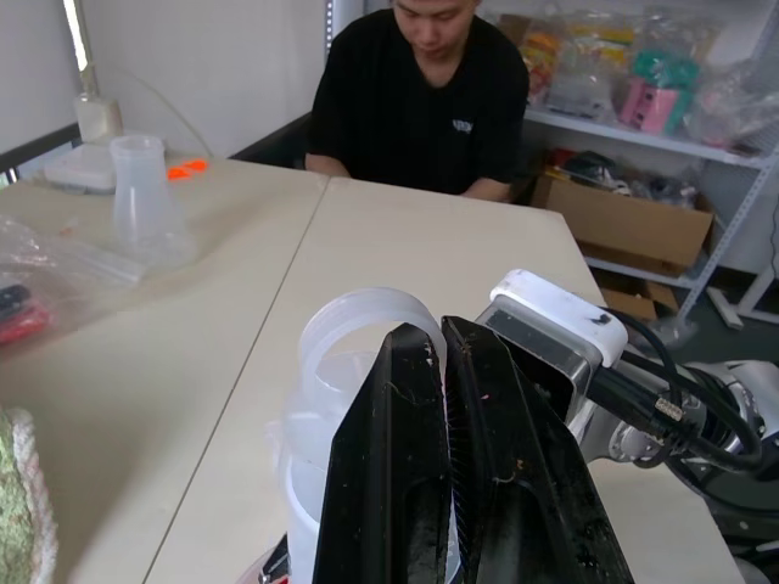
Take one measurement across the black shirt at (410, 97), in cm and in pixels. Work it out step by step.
Real size ≈ 44.3 cm
Edge pixels: (320, 84), (522, 114)
Size in pixels = sqrt((522 - 320)^2 + (114 - 84)^2) = 204 px
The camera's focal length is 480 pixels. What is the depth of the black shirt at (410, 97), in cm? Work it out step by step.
Distance from the camera = focal length * real size / size in pixels = 480 * 44.3 / 204 = 104.2 cm
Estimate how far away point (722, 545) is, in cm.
33.9
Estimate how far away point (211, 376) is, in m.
0.409
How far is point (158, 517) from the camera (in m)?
0.302
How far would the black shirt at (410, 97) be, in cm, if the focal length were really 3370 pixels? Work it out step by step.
Distance from the camera = focal length * real size / size in pixels = 3370 * 44.3 / 204 = 731.8 cm
